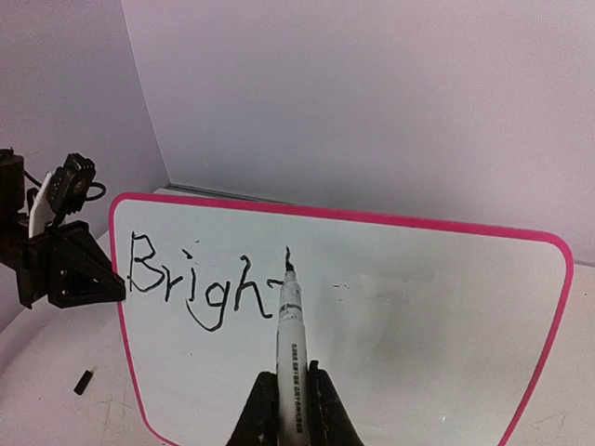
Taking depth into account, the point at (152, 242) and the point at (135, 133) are 0.674 m apart.
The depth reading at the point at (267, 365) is 0.217 m.
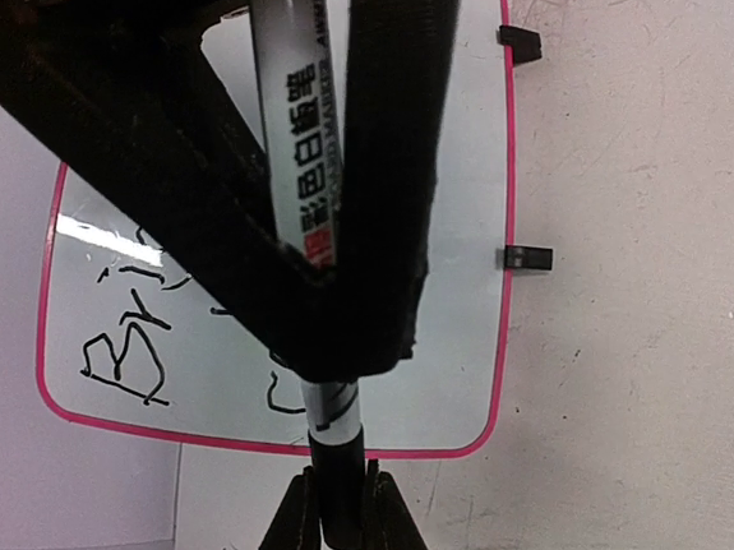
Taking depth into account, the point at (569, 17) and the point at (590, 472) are 0.311 m apart.
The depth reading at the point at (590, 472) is 0.221 m.
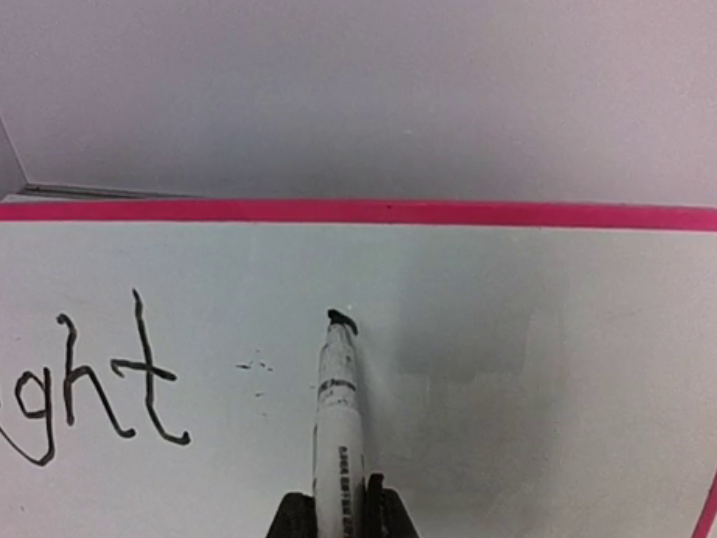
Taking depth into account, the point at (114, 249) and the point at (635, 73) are 0.455 m apart.
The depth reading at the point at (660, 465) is 0.136 m.
